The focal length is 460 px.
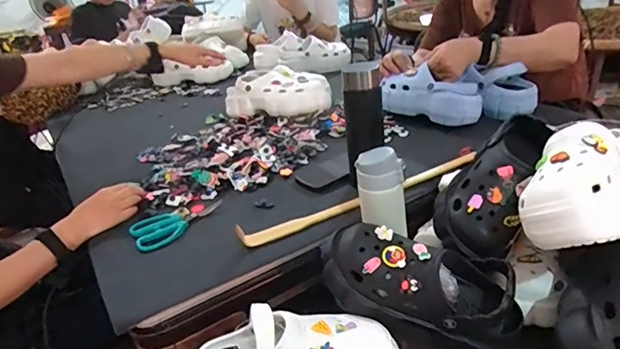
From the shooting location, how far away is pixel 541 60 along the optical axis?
3.301 ft

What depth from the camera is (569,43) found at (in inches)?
40.46

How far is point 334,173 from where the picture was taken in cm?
85.7

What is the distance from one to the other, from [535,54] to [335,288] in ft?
2.406

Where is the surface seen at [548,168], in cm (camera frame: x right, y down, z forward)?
(28.3, -0.7, 54.4)

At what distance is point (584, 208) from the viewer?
46.6cm

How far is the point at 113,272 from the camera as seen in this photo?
2.186ft

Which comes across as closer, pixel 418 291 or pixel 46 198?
pixel 418 291

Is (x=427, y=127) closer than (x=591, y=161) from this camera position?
No

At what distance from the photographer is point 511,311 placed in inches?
22.01

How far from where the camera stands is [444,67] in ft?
3.285

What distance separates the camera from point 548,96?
50.07 inches

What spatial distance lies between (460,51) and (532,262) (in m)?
0.536

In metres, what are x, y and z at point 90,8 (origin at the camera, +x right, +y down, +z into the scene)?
(-1.133, -0.857, 2.375)

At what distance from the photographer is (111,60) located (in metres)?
1.001

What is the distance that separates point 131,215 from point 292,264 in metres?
0.322

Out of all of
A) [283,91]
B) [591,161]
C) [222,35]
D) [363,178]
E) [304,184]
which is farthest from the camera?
[222,35]

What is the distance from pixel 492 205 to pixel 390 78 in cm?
52.5

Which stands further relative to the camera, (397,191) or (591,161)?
(397,191)

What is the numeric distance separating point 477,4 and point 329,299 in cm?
102.2

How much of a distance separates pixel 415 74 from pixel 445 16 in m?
0.504

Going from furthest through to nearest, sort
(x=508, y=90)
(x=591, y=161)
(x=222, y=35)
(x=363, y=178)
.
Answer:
(x=222, y=35) > (x=508, y=90) > (x=363, y=178) > (x=591, y=161)

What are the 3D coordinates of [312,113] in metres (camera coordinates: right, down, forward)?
(0.005, -0.143, 1.084)
